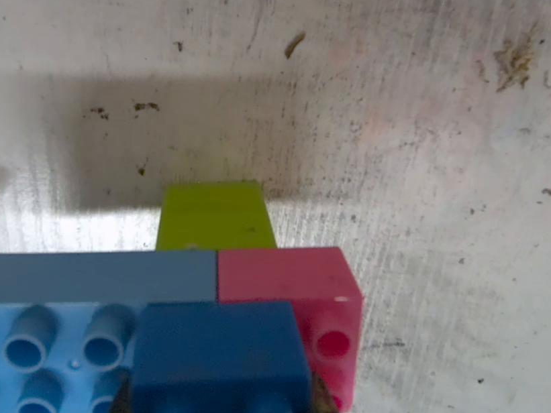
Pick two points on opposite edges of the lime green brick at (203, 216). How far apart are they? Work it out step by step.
Physical span: about 3.1 cm
Edges: (160, 219), (267, 214)
Span in the image = sqrt((267 - 160)^2 + (219 - 214)^2) = 107 px
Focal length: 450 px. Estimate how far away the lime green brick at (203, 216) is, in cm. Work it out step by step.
Depth = focal length * physical span / span in the image = 450 * 3.1 / 107 = 13.0 cm
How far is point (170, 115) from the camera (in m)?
0.141
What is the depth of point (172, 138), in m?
0.144
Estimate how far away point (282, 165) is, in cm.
15.0
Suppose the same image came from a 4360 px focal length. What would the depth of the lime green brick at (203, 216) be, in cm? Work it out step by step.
Depth = focal length * physical span / span in the image = 4360 * 3.1 / 107 = 126.3 cm
